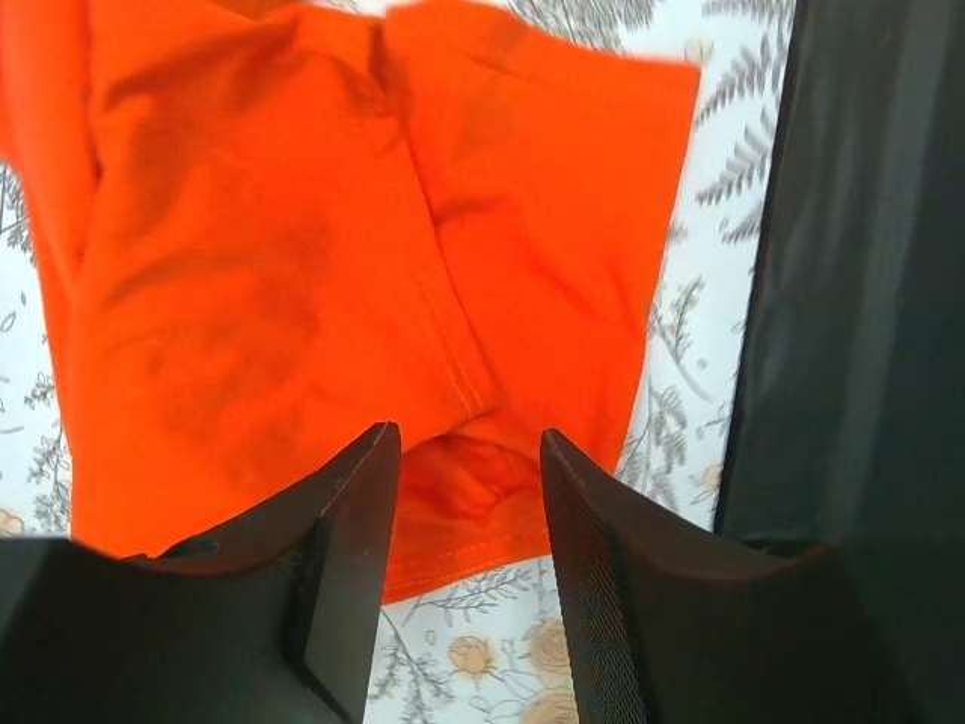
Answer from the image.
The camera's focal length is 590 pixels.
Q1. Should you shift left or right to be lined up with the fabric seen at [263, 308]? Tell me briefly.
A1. left

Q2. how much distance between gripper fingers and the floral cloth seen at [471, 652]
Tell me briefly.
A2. Close to 15.8 centimetres.

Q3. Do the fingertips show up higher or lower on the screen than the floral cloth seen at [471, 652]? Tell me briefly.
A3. The fingertips are higher in the photo.

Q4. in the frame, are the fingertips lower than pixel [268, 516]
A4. No.

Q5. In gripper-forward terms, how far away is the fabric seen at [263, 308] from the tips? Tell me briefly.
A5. 6.4 centimetres.

